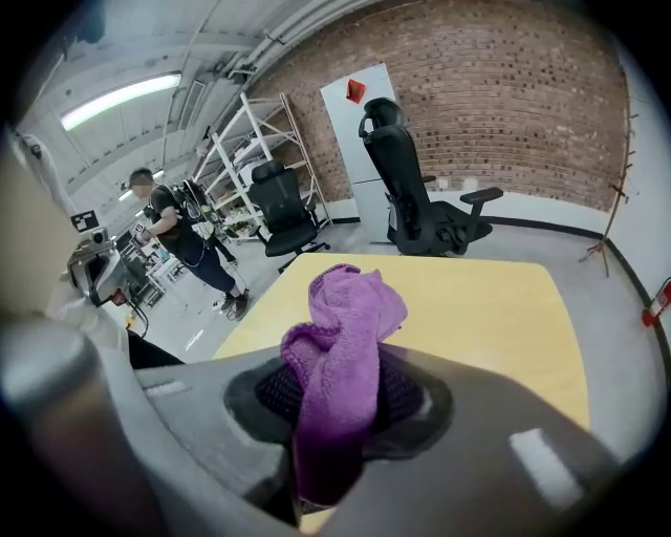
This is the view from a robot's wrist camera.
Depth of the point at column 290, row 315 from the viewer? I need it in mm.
279 millimetres

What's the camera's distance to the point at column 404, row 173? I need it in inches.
21.0 inches

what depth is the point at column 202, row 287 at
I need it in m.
2.240 metres

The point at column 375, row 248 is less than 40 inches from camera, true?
No

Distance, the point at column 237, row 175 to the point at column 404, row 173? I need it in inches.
94.0 inches

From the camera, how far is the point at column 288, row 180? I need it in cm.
135.6 centimetres

